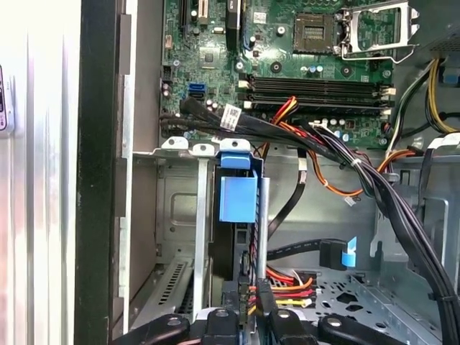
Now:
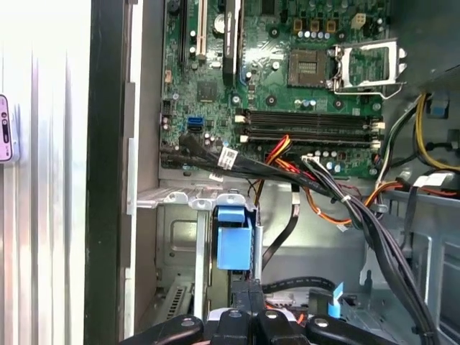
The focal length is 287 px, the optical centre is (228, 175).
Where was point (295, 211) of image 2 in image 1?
[301, 178]
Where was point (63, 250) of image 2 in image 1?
[59, 225]
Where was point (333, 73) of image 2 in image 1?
[340, 38]
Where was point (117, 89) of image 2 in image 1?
[112, 19]
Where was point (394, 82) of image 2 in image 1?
[406, 44]
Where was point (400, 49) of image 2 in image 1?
[412, 10]
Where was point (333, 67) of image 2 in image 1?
[341, 32]
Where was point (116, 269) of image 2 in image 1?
[110, 216]
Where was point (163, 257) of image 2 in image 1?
[163, 232]
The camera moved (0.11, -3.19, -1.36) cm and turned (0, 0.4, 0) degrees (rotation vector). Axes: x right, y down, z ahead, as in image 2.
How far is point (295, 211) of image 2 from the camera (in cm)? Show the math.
Same point in image 1: (301, 178)
Lens distortion: small
Without the rotation = (301, 178) rotated by (0, -0.4, 0) degrees = (299, 178)
Parallax in y = 178 − 211 = -33 px
Pixels from centre = 178 − 175 = 3 px
Depth = (focal length × move down − pixels from centre × move ahead) ÷ parallax = (287 × (-3.19) − 3 × (-1.36)) ÷ (-33) = (-915.53 − (-4.08)) ÷ (-33) = -911.45 ÷ (-33) = 27.6 cm
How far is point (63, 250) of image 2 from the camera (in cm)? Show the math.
Same point in image 1: (59, 225)
Lens distortion: small
Without the rotation = (59, 225) rotated by (0, -0.4, 0) degrees = (56, 225)
Parallax in y = 225 − 250 = -25 px
Pixels from centre = 225 − 175 = 50 px
Depth = (focal length × move down − pixels from centre × move ahead) ÷ parallax = (287 × (-3.19) − 50 × (-1.36)) ÷ (-25) = (-915.53 − (-68)) ÷ (-25) = -847.53 ÷ (-25) = 33.9 cm
